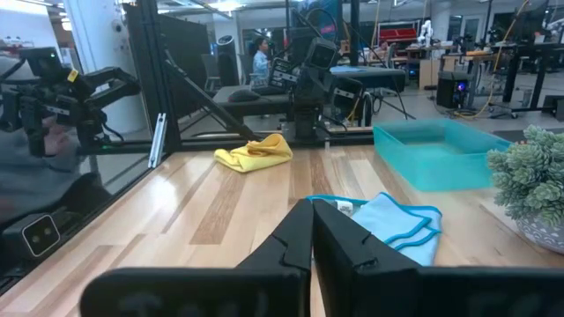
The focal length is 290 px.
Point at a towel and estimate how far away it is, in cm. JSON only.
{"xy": [261, 154], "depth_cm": 65.1}
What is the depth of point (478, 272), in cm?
3.5
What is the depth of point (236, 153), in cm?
65.3
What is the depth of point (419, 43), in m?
4.077
